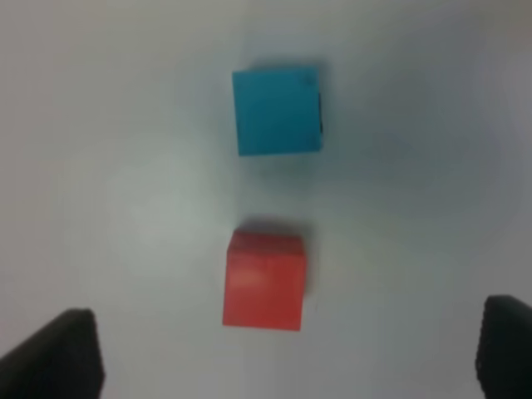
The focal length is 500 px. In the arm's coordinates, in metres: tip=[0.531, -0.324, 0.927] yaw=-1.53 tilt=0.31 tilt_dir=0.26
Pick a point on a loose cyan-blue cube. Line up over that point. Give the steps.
Loose cyan-blue cube: at (278, 110)
Going straight down, the gripper lands at: (281, 224)
Offset right in the picture ≈ -0.003 m
Offset up in the picture ≈ 0.060 m
Picture right, in the arm's axes = (cos(yaw), sin(yaw)) = (cos(-1.53), sin(-1.53)) = (0.041, -0.999)
Picture up, in the arm's axes = (-sin(yaw), cos(yaw)) = (0.999, 0.041)
Move = offset right × picture right + offset up × picture up = -0.003 × (0.041, -0.999) + 0.060 × (0.999, 0.041) = (0.060, 0.005) m
New position = tip + move = (0.531, -0.324) + (0.060, 0.005) = (0.591, -0.319) m
Distance to move = √(0.060² + 0.005²) = 0.060 m
Lined up to begin with (within 0.02 m)? 0.060 ≥ 0.02, so no
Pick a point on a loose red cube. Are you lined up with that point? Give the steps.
Loose red cube: at (263, 281)
Going straight down, the gripper lands at: (281, 224)
Offset right in the picture ≈ -0.009 m
Offset up in the picture ≈ -0.024 m
Picture right, in the arm's axes = (cos(yaw), sin(yaw)) = (cos(-1.53), sin(-1.53)) = (0.041, -0.999)
Picture up, in the arm's axes = (-sin(yaw), cos(yaw)) = (0.999, 0.041)
Move = offset right × picture right + offset up × picture up = -0.009 × (0.041, -0.999) + (-0.024) × (0.999, 0.041) = (-0.024, 0.008) m
New position = tip + move = (0.531, -0.324) + (-0.024, 0.008) = (0.507, -0.316) m
Distance to move = √((-0.024)² + 0.008²) = 0.025 m
Lined up (within 0.02 m)? 0.025 ≥ 0.02, so no
